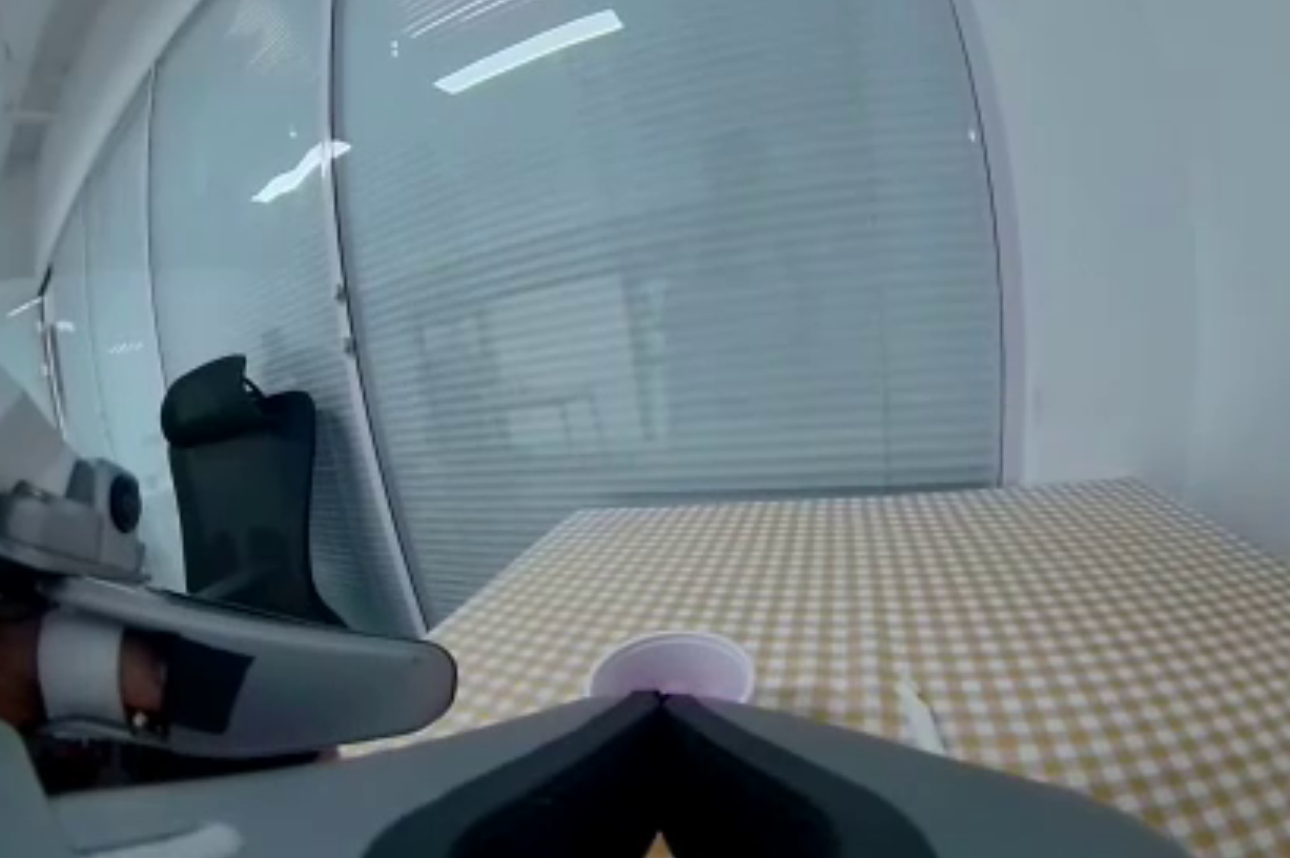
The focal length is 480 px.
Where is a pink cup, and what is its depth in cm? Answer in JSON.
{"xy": [670, 660], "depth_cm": 22.6}
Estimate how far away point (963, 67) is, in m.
0.430
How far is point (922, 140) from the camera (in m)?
0.479
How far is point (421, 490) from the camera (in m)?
0.857
